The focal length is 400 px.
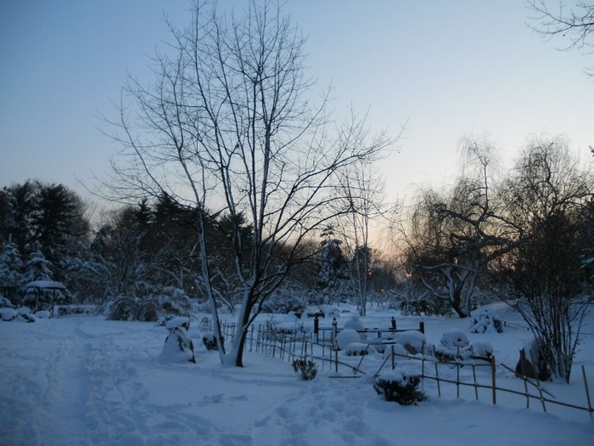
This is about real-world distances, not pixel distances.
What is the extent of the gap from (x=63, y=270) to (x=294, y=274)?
2114cm

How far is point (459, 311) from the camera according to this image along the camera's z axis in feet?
70.8

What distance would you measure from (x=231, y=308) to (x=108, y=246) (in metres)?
11.4

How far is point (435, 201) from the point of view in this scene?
2247 cm

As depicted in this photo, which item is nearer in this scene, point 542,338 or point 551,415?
point 551,415

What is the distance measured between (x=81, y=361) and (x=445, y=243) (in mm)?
18552

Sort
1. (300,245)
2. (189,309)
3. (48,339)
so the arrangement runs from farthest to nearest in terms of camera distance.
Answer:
1. (189,309)
2. (48,339)
3. (300,245)

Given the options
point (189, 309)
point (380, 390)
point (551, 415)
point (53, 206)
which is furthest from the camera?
point (53, 206)

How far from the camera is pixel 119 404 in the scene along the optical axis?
209 inches

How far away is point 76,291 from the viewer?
38.9 metres

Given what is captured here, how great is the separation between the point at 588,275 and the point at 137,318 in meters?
22.8

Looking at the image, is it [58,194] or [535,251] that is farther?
[58,194]

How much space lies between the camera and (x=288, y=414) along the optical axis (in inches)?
204

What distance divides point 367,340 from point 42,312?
21.3 m

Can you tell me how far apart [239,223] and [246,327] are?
2.91 meters

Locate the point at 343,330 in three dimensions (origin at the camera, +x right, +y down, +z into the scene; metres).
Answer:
(1.56, 3.64, 13.59)

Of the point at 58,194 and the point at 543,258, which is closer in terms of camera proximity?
the point at 543,258

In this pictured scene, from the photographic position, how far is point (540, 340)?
23.7 feet

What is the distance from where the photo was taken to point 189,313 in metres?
26.5

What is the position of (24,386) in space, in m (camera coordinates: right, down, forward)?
(-4.11, 2.47, 6.05)

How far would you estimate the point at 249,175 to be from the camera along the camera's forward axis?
9.51 metres

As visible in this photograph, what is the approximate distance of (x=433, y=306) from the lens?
28.3 m

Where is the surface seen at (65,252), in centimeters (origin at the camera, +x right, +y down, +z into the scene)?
(-2144, 275, 3728)
